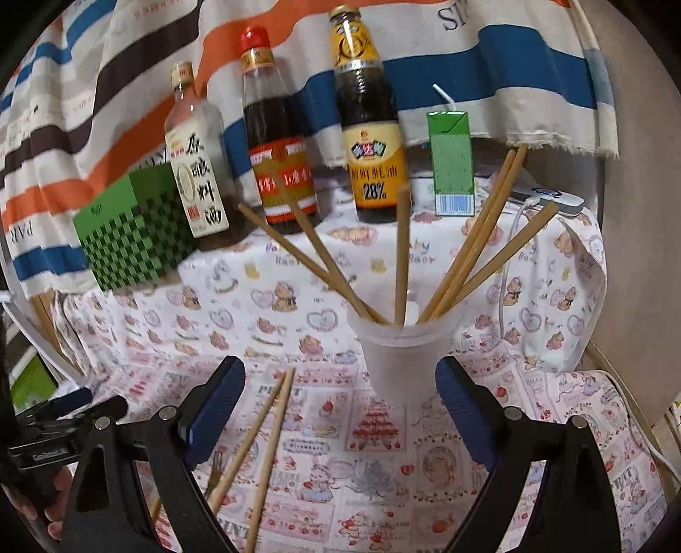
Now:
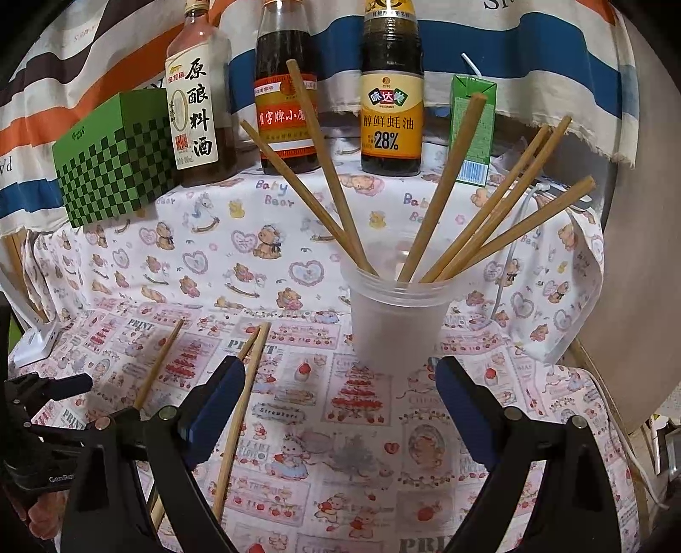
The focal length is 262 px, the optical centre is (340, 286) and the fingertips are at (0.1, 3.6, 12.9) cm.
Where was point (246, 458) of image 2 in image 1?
[278, 486]
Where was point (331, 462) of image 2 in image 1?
[353, 485]
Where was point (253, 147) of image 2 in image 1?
[259, 208]
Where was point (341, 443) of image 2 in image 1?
[361, 468]
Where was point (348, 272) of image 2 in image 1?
[354, 319]
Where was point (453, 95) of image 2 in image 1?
[430, 132]
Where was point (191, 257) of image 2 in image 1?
[217, 315]
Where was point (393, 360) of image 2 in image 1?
[403, 390]
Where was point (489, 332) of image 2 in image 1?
[498, 352]
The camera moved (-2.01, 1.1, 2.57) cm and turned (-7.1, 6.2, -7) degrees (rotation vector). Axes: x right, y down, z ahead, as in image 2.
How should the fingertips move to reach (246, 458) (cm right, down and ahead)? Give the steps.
Same point in image 1: (278, 486)
Lens distortion: too large to triangulate
Depth by eye ≈ 15.4 cm
Right of the camera ≈ -7.0 cm
Down from the camera ≈ 12.7 cm
From the fingertips = (right, down, depth) - fingertips = (-7.0, 12.7, 15.4) - (0.1, 3.6, 12.9) = (-7.1, 9.1, 2.5) cm
Would closing now pinch that exact spot? no
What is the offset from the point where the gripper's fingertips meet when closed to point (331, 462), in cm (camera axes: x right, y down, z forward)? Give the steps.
Same point in image 1: (353, 485)
Lens distortion: large, but it mostly cancels out here
Without the rotation = (353, 485) rotated by (7.1, -6.2, 7) degrees = (304, 437)
Shift in x = 304 - 331 = -27 px
Pixels from centre = 304 - 340 = -36 px
Depth = (focal length · move right - pixels from centre · move ahead) / shift = (262 · (-2.01) - (-36) · 2.57) / (-27) = (-526.62 - (-92.52)) / (-27) = -434.1 / (-27) = 16.1 cm
Right of the camera ≈ -0.7 cm
Down from the camera ≈ 12.9 cm
From the fingertips = (right, down, depth) - fingertips = (-0.7, 12.9, 16.1) - (0.1, 3.6, 12.9) = (-0.8, 9.3, 3.2) cm
Would closing now pinch that exact spot? no
